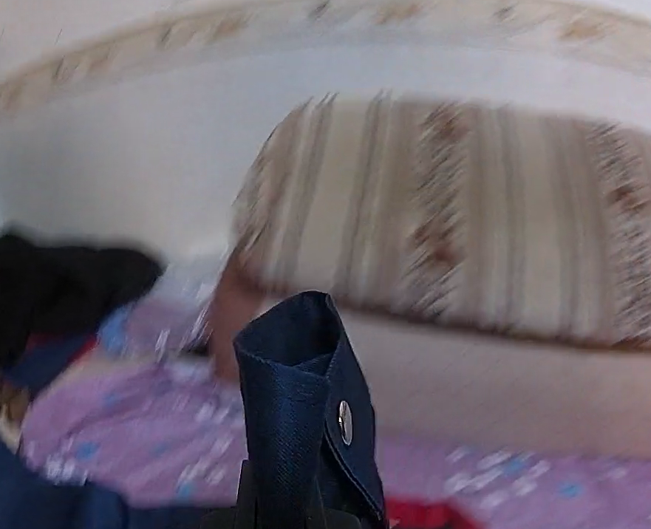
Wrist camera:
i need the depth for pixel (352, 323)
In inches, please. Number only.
23.1
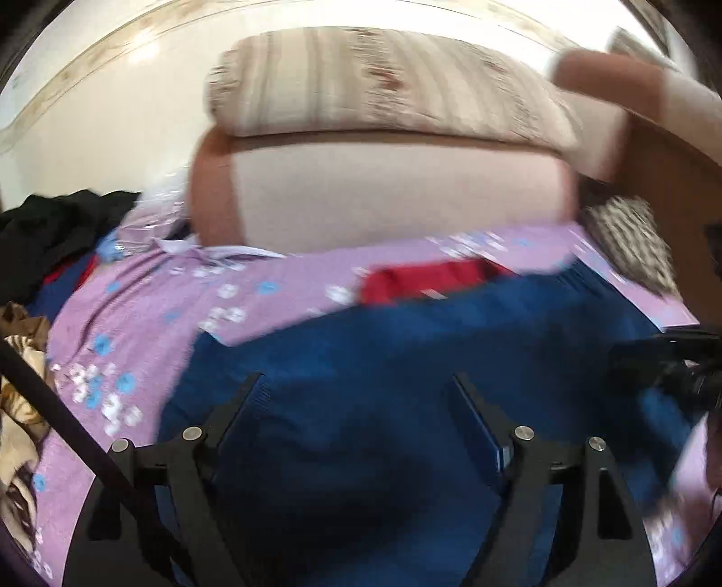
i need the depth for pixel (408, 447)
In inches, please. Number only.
6.2
